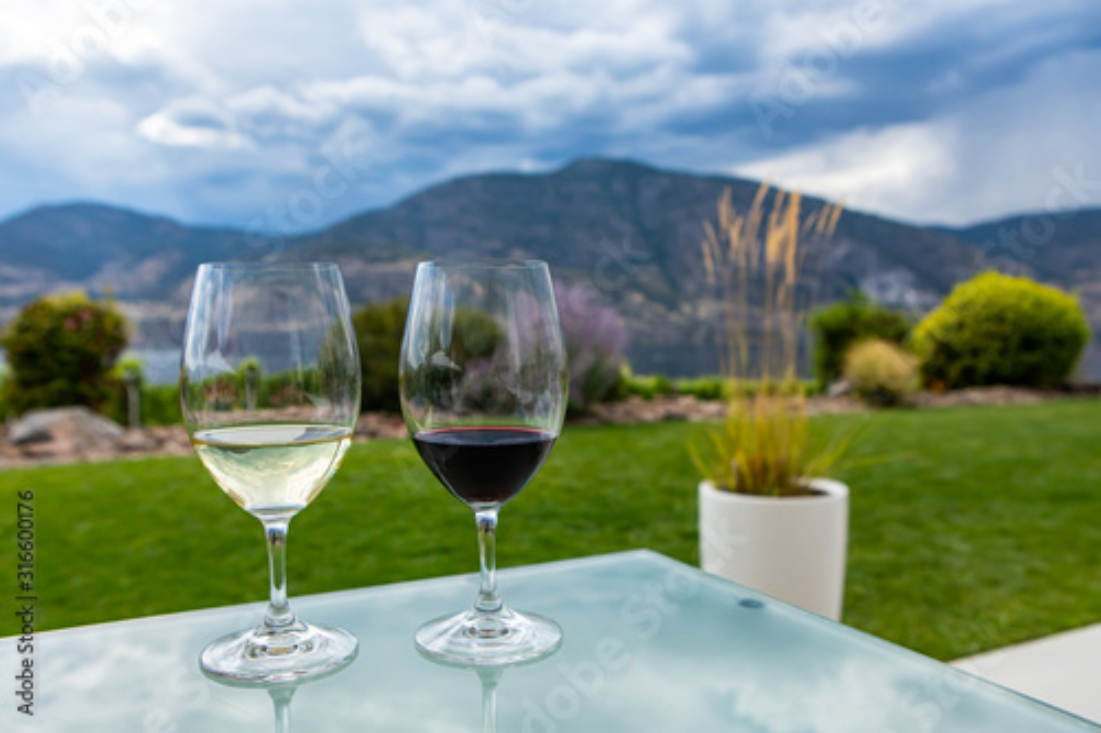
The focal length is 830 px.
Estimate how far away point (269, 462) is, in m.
0.690
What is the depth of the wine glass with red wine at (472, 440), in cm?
74.5
